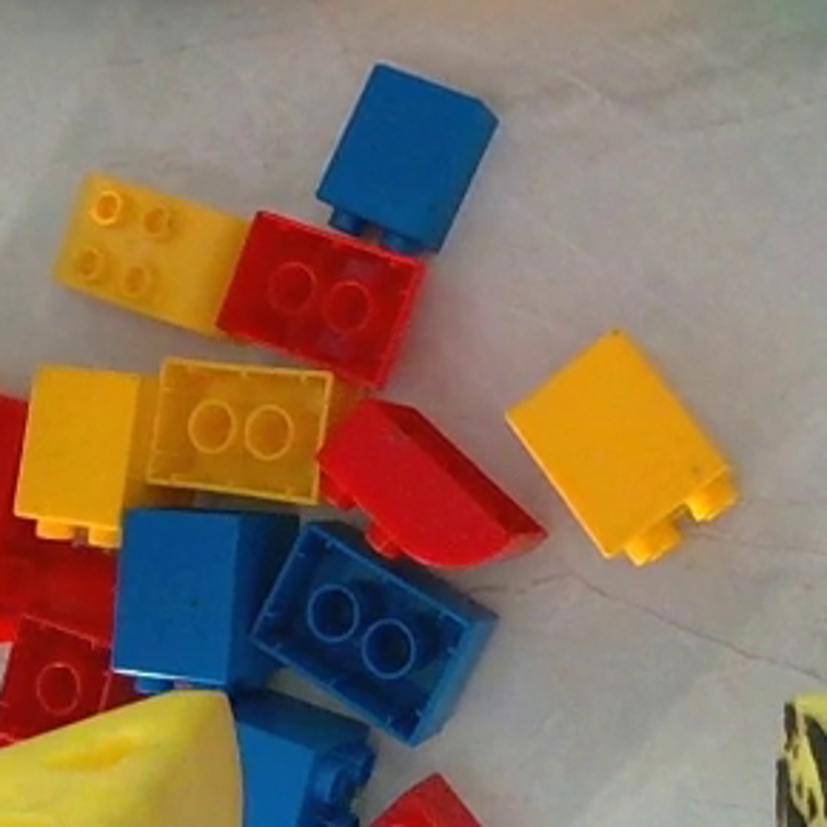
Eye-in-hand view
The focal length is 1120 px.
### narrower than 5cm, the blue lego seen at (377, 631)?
Yes.

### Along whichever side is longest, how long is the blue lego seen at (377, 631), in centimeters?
About 5cm.

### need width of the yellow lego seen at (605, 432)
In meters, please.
About 0.03m.

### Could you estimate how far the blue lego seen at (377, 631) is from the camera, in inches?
About 10in.

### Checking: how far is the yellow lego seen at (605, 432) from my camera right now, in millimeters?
About 238mm.

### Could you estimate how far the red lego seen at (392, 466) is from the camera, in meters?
About 0.25m.

